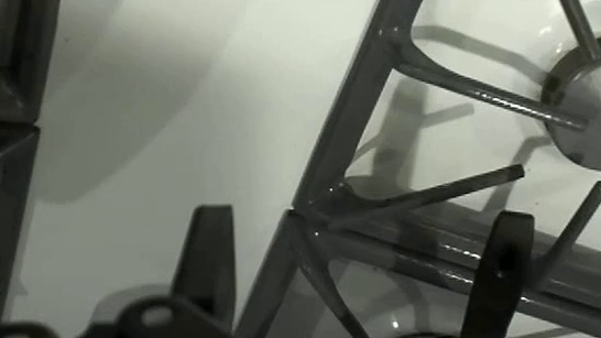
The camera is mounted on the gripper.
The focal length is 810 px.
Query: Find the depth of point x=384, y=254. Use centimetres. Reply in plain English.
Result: Along the camera's viewing axis, point x=384, y=254 is 44.5 centimetres out.
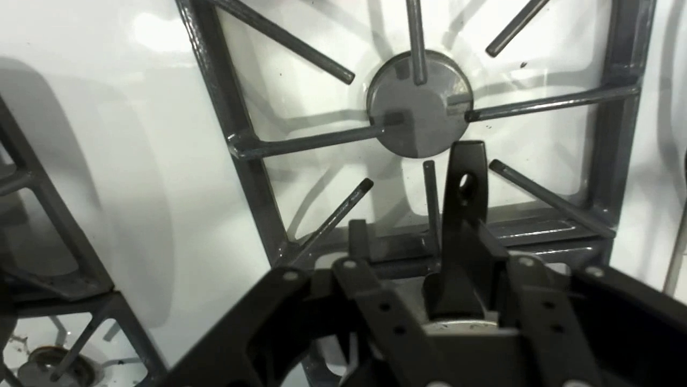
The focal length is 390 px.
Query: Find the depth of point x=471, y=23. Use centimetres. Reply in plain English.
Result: Along the camera's viewing axis, point x=471, y=23 is 25.3 centimetres out.
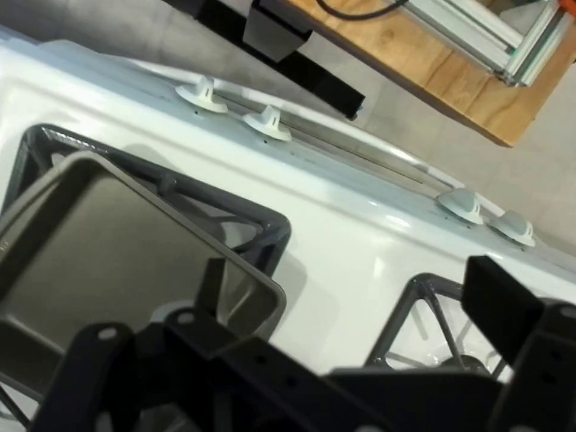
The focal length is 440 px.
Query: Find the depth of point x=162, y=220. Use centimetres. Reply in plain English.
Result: Along the camera's viewing axis, point x=162, y=220 is 40.0 centimetres out.
